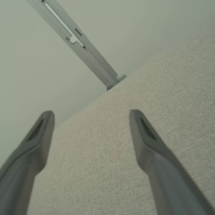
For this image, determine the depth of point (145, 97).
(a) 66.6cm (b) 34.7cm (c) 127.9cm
(b)
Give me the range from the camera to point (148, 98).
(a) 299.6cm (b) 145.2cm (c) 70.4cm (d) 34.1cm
(d)
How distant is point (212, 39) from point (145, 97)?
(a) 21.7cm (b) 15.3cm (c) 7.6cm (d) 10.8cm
(b)
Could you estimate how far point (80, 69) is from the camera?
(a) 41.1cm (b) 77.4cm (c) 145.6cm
(b)
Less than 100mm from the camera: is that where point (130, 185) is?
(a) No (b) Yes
(a)
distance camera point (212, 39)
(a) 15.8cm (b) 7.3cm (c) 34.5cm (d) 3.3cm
(c)
